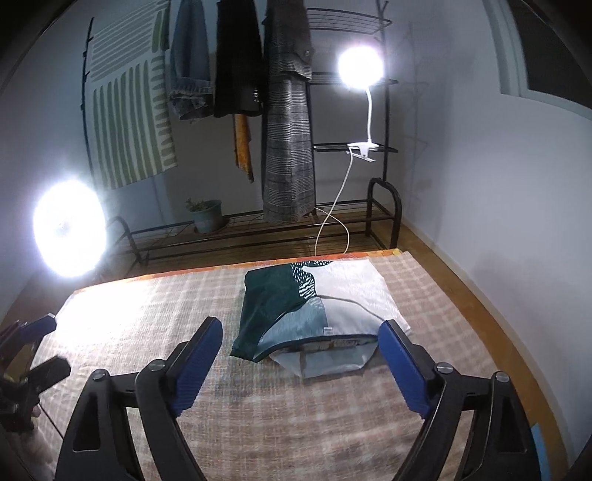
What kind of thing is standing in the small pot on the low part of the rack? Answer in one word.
Plant
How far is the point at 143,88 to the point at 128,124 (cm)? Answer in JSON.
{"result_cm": 15.8}
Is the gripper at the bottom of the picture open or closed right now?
Open
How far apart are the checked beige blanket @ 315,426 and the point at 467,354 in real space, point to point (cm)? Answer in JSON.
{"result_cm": 29.1}
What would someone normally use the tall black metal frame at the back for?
Hanging clothes and storing things
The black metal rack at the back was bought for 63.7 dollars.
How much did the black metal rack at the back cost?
63.7 dollars
